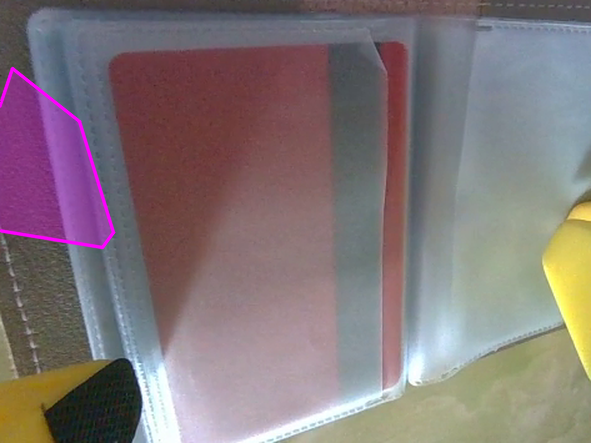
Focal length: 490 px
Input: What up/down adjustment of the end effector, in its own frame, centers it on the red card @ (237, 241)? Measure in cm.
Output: Up: 1.9 centimetres
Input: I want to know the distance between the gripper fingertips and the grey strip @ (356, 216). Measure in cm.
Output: 2.9 centimetres
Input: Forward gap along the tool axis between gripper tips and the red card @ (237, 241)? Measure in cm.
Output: 1.1 centimetres
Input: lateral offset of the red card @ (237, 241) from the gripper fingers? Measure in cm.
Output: Left: 2.7 centimetres
